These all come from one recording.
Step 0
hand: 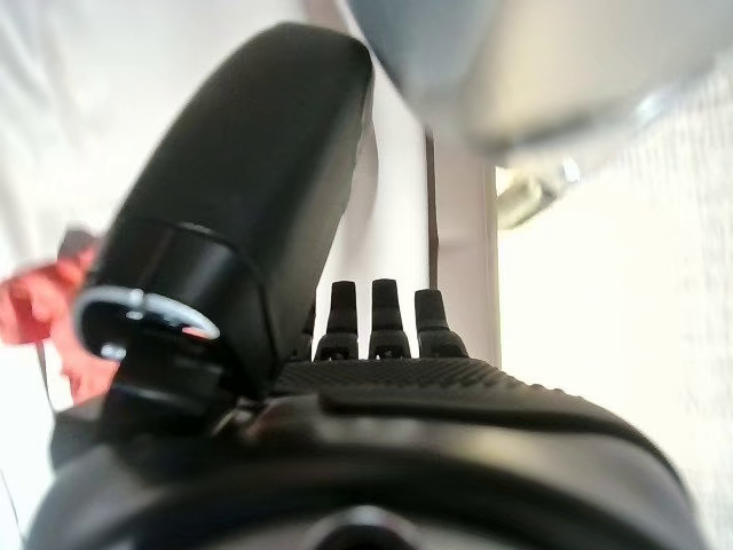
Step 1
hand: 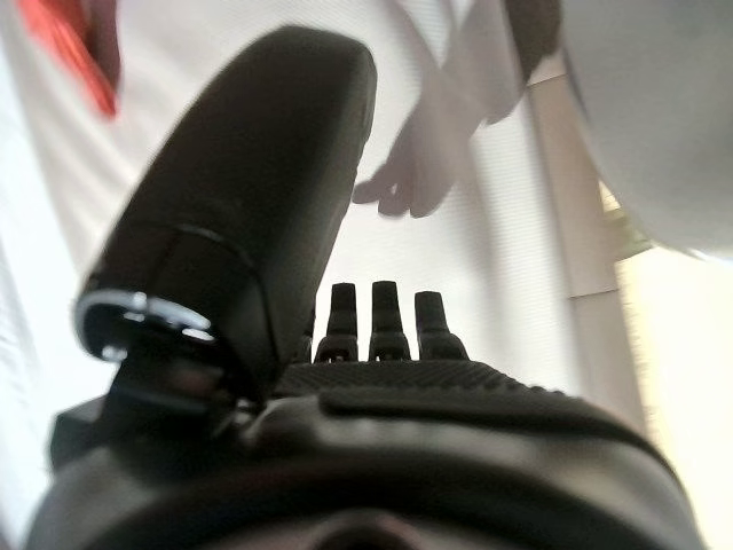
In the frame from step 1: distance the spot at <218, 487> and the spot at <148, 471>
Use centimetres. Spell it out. one centimetre
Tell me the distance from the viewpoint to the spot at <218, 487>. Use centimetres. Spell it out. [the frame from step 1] five centimetres
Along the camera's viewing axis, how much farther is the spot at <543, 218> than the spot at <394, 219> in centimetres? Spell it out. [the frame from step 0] seventeen centimetres
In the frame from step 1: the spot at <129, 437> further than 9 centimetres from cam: no
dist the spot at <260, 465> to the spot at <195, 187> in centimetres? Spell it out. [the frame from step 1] four centimetres
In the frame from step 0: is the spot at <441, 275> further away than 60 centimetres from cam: no
